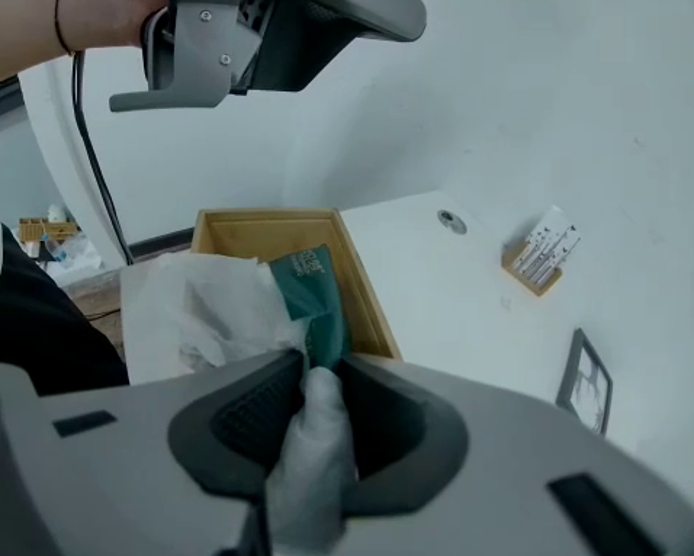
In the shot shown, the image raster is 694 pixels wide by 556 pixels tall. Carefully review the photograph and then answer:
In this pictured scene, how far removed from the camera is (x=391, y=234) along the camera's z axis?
338 millimetres

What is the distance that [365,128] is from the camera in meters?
0.55

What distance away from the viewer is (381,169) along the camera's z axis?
1.889 feet

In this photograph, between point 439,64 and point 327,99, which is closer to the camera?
point 439,64

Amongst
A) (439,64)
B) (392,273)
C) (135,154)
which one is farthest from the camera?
(135,154)

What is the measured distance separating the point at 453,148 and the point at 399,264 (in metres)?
0.32

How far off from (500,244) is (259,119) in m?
0.90

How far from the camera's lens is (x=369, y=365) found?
10.1cm

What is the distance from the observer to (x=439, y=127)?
15.91 inches

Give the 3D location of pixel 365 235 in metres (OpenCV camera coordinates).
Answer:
(0.027, -0.062, 0.319)

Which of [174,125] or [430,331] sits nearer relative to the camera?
[430,331]

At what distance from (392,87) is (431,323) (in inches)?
21.90

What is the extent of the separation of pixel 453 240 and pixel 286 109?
808 millimetres

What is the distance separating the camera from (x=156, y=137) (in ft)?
1.58

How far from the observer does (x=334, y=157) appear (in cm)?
70.3

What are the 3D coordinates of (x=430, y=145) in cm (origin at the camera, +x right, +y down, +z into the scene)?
(20.2, -29.9, 44.1)

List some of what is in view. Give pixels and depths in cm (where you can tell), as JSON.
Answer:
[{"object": "wooden box", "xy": [369, 299], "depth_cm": 13.2}, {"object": "teal pack", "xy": [311, 292]}, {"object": "white tissue", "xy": [205, 305]}]

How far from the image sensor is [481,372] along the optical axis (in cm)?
24.4
